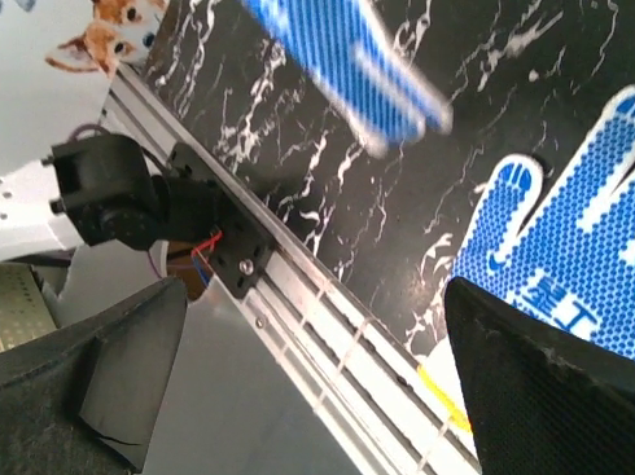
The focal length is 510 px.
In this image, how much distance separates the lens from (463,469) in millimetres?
323

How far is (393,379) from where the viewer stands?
0.36m

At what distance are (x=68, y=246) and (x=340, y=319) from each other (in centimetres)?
22.4

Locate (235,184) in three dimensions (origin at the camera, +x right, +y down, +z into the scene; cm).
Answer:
(-8.1, -5.2, 49.9)

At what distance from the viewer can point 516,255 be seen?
303 mm

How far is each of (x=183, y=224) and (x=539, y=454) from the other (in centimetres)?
41.5

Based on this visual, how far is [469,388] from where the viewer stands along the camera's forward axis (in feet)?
0.41

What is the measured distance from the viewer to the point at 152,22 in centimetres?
68.6

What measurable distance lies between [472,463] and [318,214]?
0.704 ft

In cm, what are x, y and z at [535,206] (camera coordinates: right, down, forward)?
(13.1, -1.9, 30.3)

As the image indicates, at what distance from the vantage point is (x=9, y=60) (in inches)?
24.00

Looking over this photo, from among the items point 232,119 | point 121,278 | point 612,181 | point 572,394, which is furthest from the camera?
point 121,278

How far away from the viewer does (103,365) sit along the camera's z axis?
94 mm

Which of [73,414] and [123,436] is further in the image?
[123,436]

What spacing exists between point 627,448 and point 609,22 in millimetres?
294

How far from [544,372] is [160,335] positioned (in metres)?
0.09

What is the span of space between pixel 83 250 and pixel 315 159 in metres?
0.45

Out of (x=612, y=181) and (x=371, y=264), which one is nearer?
(x=612, y=181)

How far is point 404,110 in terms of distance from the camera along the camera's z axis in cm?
23.1

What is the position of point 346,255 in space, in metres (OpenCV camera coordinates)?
(0.023, 0.014, 0.399)

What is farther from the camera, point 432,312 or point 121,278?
point 121,278

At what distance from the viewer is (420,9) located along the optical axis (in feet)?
1.21

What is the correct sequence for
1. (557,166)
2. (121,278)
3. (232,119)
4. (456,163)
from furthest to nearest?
1. (121,278)
2. (232,119)
3. (456,163)
4. (557,166)
